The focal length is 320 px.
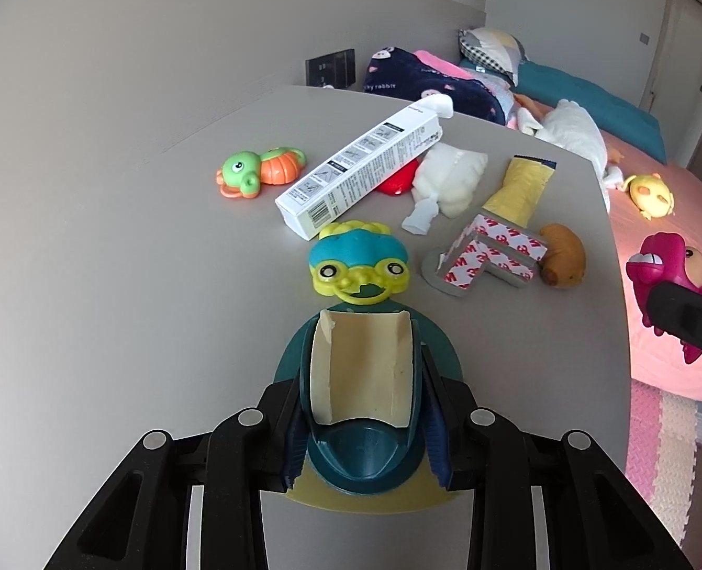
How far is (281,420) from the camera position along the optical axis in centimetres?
8.0

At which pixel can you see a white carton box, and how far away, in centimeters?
(361, 176), 21.2 centimeters

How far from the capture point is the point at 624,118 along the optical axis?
3.776 feet

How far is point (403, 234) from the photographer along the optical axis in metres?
0.219

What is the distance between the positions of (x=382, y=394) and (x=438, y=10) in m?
1.431

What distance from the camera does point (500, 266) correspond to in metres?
0.184

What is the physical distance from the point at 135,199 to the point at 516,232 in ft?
1.085

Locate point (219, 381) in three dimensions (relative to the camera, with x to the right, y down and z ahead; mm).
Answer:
(-68, 49, 152)

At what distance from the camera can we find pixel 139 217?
0.242m

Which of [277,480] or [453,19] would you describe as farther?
[453,19]

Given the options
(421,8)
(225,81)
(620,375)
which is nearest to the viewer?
(620,375)

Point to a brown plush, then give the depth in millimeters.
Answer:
(564, 260), 175 millimeters

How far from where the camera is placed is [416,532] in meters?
0.106

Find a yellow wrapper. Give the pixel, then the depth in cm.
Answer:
(522, 189), 22.3 cm

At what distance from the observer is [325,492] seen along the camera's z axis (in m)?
0.100

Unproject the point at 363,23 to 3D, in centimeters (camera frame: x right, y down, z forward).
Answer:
(1.7, -58.8, 55.4)

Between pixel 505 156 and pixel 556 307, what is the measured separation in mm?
203

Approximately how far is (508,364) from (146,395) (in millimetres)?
198

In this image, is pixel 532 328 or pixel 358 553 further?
pixel 532 328

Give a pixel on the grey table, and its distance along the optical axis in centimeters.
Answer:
(106, 264), 20.6 centimeters

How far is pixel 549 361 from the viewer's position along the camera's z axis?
0.510ft
